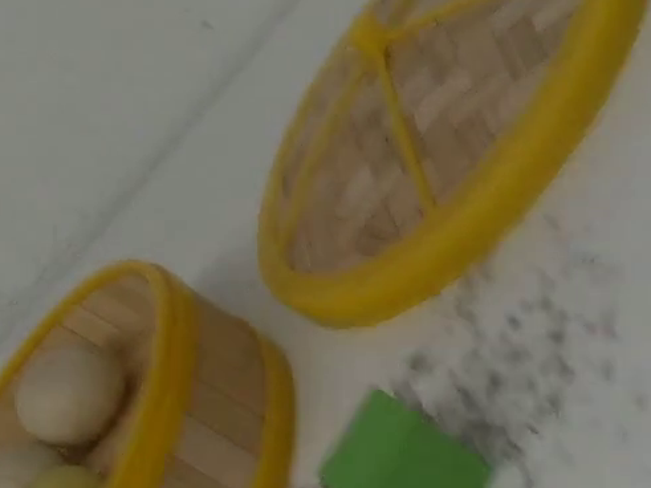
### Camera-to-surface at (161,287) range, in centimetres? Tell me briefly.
Looks like 49.9 centimeters.

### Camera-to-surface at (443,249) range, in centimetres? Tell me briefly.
Looks like 44.6 centimeters.

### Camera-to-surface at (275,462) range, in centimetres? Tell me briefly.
Looks like 47.2 centimeters.

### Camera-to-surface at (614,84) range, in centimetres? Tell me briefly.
Looks like 44.2 centimeters.

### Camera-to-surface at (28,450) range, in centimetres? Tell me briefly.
Looks like 57.7 centimeters.

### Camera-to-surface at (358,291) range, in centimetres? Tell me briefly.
Looks like 47.5 centimeters.

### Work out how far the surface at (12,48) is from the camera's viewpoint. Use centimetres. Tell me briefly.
About 80.1 centimeters.

